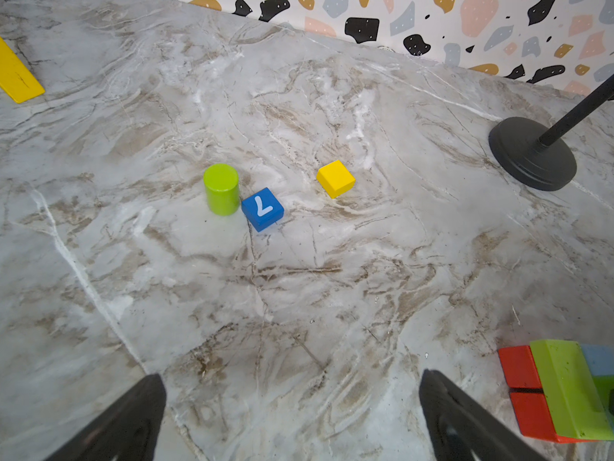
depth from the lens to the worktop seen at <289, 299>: 22.6cm
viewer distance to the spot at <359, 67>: 40.7cm
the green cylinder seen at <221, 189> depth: 21.8cm
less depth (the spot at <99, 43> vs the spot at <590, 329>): the spot at <590, 329>
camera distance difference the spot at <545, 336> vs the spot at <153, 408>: 17.6cm
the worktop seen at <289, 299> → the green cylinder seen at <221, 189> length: 10.6cm
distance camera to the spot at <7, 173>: 22.6cm
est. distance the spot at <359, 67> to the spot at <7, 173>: 43.4cm
